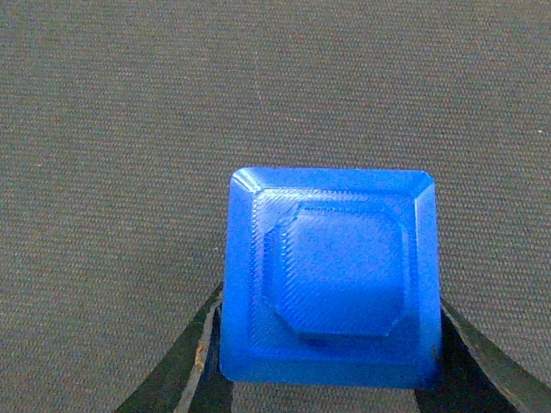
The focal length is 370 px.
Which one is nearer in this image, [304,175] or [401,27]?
[304,175]

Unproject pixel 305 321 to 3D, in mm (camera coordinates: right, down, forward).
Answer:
(6, 22, 69)

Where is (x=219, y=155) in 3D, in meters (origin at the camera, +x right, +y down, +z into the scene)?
(-0.024, -0.022, 0.161)

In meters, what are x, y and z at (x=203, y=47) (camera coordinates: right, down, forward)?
(-0.034, -0.076, 0.176)

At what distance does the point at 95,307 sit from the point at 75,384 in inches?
1.15

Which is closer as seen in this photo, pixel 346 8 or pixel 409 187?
pixel 409 187

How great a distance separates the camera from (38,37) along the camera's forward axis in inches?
7.25

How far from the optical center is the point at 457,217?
14.8cm

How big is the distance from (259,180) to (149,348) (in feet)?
0.330

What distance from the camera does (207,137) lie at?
0.536 feet

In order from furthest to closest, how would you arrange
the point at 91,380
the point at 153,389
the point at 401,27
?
the point at 401,27 → the point at 91,380 → the point at 153,389

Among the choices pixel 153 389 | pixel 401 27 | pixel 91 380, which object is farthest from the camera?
pixel 401 27

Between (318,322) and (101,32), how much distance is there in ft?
0.597

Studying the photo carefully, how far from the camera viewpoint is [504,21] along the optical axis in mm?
171

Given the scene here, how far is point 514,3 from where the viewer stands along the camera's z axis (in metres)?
0.174

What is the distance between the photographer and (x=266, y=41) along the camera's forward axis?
0.572 ft

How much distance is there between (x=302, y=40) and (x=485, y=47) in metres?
0.085

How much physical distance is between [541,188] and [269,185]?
0.133 metres

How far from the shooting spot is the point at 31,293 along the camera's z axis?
151 millimetres

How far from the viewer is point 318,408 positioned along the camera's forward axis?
131mm

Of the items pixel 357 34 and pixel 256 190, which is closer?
pixel 256 190

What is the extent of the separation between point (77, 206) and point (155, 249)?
40 millimetres

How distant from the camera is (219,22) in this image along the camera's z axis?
17.9 cm
